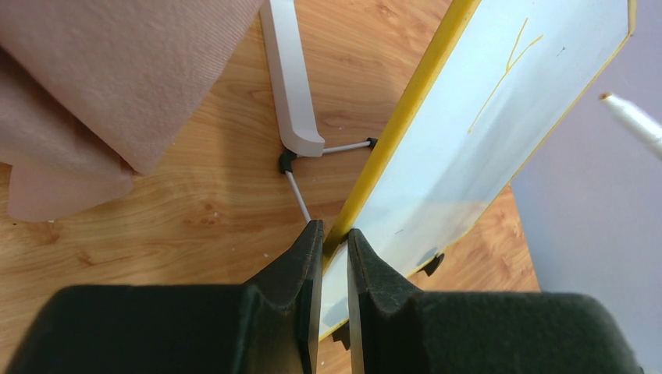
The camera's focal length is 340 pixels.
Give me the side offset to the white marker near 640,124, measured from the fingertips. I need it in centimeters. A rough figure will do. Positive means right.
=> 13
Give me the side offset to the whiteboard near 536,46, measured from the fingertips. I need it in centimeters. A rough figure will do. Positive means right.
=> 9
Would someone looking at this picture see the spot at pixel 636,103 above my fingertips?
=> yes
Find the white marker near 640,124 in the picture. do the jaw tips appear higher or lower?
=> lower
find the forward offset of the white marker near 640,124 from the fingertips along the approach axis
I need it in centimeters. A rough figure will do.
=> 3
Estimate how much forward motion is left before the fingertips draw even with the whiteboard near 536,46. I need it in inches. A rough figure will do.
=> 3
